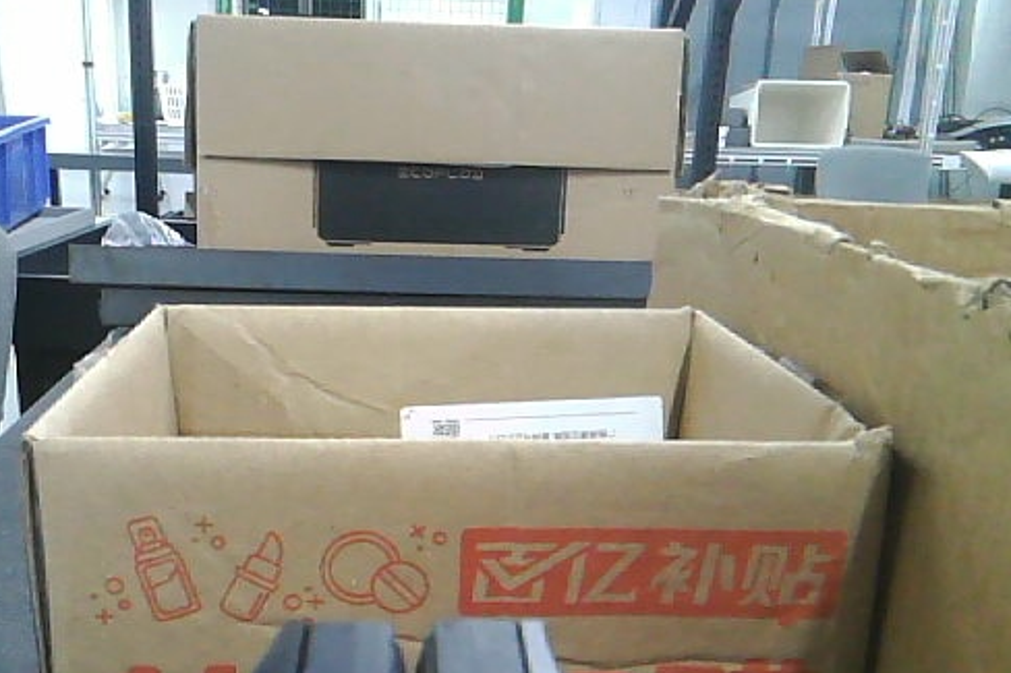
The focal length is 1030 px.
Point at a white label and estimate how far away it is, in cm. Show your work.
Pixel: (612, 421)
Endpoints: (400, 418), (663, 418)
Span in pixels = 663 - 400 = 263 px
True span ~ 9.1 cm
Depth = focal length * true span / span in pixels = 1030 * 9.1 / 263 = 35.6 cm
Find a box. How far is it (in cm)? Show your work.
Pixel: (419, 137)
Endpoints: (194, 131), (679, 146)
Span in pixels = sqrt((679 - 194)**2 + (146 - 131)**2) = 485 px
True span ~ 43.2 cm
Depth = focal length * true span / span in pixels = 1030 * 43.2 / 485 = 91.7 cm
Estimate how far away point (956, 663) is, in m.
0.211
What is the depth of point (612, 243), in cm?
95.2
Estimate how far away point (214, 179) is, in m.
0.919
